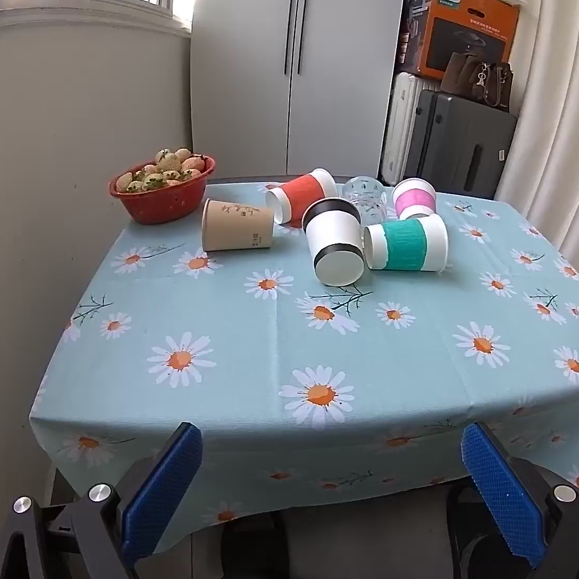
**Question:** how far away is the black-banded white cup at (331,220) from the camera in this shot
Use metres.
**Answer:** Roughly 0.352 m from the viewpoint.

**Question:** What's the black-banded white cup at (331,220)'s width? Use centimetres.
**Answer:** The black-banded white cup at (331,220): about 6.0 cm.

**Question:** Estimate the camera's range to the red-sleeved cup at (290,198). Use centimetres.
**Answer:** The camera is 42.5 cm from the red-sleeved cup at (290,198).

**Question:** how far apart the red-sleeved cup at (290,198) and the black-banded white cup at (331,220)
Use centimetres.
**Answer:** Roughly 11.2 cm.

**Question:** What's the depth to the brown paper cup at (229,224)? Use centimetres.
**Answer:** Close to 35.9 cm.

